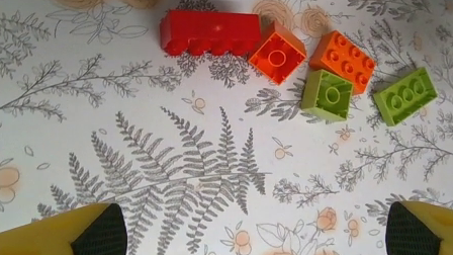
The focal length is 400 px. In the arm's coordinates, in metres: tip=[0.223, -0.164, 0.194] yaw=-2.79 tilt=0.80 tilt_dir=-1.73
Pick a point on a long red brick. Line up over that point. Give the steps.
Long red brick: at (212, 32)
Spot straight below the gripper: (129, 188)
Offset right in the image ≈ 0.044 m
Offset up in the image ≈ 0.099 m
Image right, in the arm's axes = (cos(yaw), sin(yaw)) = (cos(-2.79), sin(-2.79)) = (-0.939, -0.344)
Image up, in the arm's axes = (-sin(yaw), cos(yaw)) = (0.344, -0.939)
Move = offset right × image right + offset up × image up = 0.044 × (-0.939, -0.344) + 0.099 × (0.344, -0.939) = (-0.007, -0.108) m
Target = tip + move = (0.223, -0.164) + (-0.007, -0.108) = (0.216, -0.272) m
Distance to move = √((-0.007)² + (-0.108)²) = 0.108 m
Lined up to begin with (within 0.02 m)? 0.108 ≥ 0.02, so no
